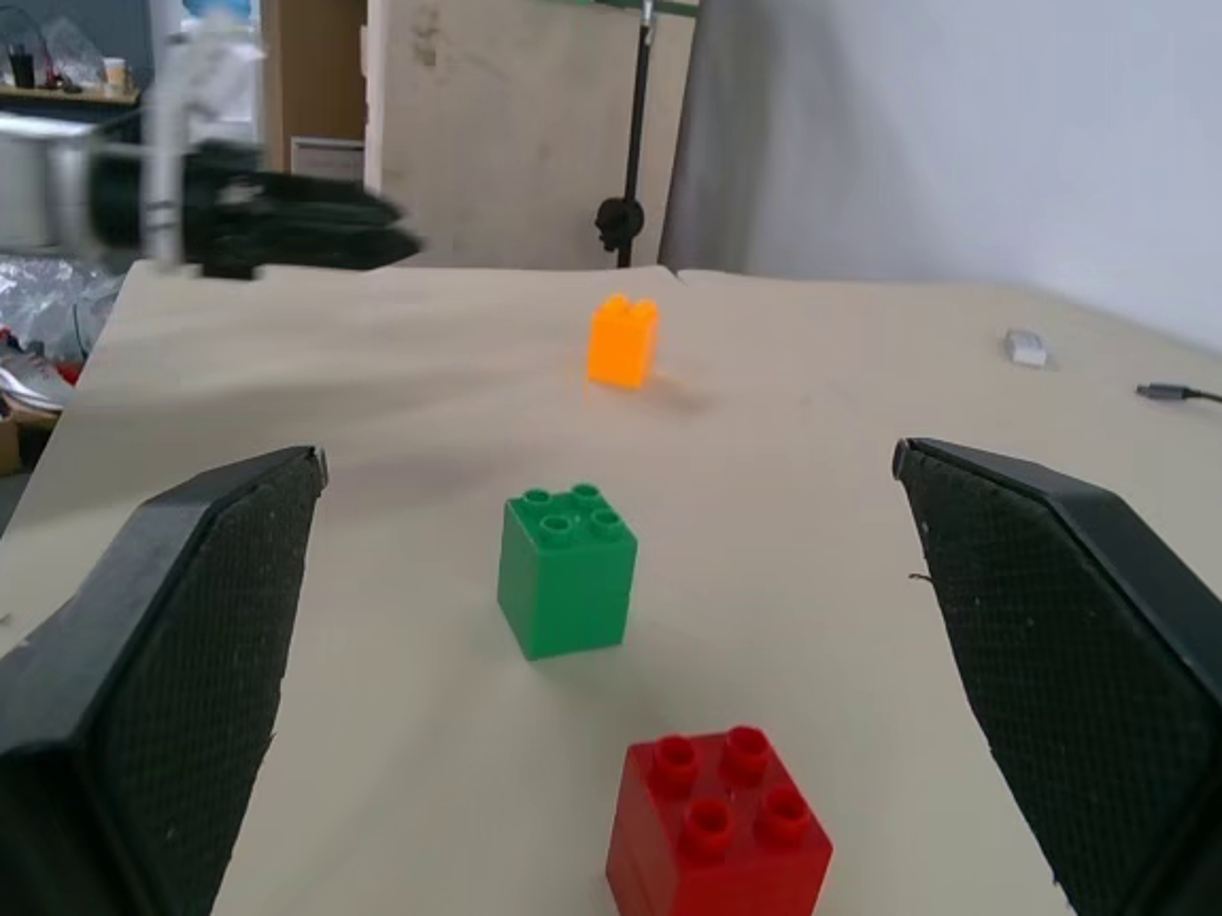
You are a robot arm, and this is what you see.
Suppose a depth sensor's output is colored so far things are bright and near things are dark. Which of the orange block @ column 623, row 326 or the red cube @ column 719, row 836 shows up darker? -> the red cube
If the gripper ignored the item closer to the image's top edge, which of the red cube @ column 719, row 836 or the orange block @ column 623, row 326 would it pick? -> the red cube
For which would a laser rangefinder at the camera measure a longer light flight time: the orange block @ column 623, row 326 or the red cube @ column 719, row 836? -> the orange block
